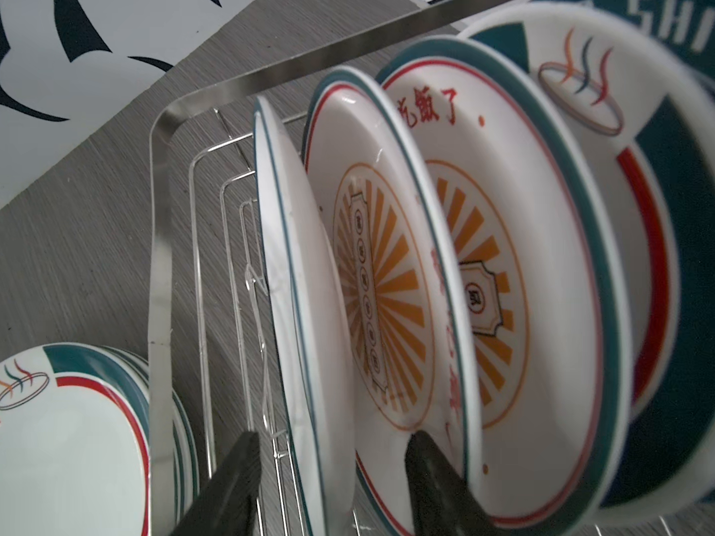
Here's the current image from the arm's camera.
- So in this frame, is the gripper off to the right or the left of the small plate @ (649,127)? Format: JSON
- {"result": "left"}
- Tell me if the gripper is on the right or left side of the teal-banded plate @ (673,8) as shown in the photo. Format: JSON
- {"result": "left"}
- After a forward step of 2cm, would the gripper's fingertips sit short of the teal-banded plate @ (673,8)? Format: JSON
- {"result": true}
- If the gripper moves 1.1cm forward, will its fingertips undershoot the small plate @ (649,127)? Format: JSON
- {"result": true}
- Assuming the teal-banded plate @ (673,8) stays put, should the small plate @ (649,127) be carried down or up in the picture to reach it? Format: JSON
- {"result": "up"}
